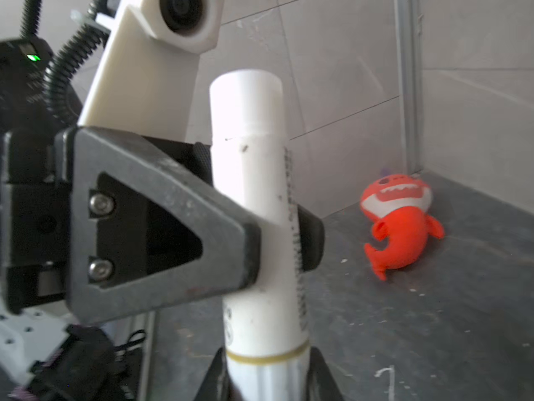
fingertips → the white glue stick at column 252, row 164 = 6 centimeters
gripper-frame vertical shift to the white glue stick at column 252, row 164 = 6 centimeters up
